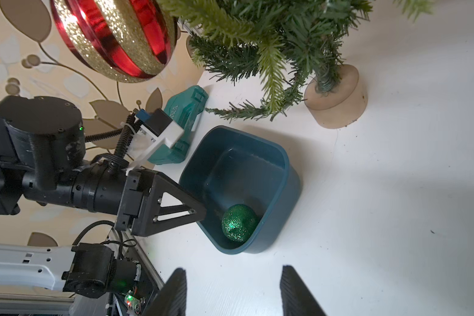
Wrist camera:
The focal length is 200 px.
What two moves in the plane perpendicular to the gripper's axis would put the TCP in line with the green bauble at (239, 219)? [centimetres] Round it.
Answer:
2 centimetres to the right, 12 centimetres down
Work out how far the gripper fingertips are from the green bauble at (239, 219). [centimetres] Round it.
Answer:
Approximately 22 centimetres
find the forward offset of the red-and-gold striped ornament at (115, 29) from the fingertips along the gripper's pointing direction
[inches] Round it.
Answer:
Approximately 3 inches
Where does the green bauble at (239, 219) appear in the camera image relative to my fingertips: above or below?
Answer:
Above
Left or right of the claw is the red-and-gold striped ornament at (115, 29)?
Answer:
Left
